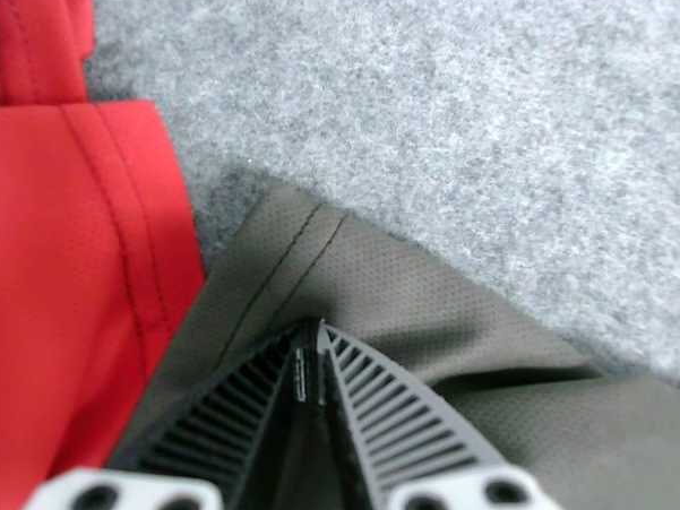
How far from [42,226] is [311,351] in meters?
0.068

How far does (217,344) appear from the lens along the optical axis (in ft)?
0.429

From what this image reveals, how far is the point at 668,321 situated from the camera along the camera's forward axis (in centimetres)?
15.7

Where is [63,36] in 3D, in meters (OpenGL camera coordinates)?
(-0.068, 0.054, -0.125)

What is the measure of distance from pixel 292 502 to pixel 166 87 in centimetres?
11.6

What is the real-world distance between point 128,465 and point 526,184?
0.127m

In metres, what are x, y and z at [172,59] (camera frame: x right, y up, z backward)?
(-0.047, 0.055, -0.143)

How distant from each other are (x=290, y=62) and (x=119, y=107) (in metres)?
0.048

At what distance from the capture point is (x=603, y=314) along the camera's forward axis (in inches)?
6.11

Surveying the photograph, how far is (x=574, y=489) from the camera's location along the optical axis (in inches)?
5.19

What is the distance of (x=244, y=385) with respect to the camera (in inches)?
4.04

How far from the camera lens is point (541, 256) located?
15.4 cm

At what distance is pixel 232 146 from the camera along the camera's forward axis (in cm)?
14.5

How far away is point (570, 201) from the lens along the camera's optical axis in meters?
0.154

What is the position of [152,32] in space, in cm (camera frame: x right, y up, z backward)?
(-5.2, 6.2, -14.2)

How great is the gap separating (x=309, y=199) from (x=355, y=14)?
5.6 centimetres

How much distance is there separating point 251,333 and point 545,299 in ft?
0.285

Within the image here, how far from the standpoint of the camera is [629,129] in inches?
6.15
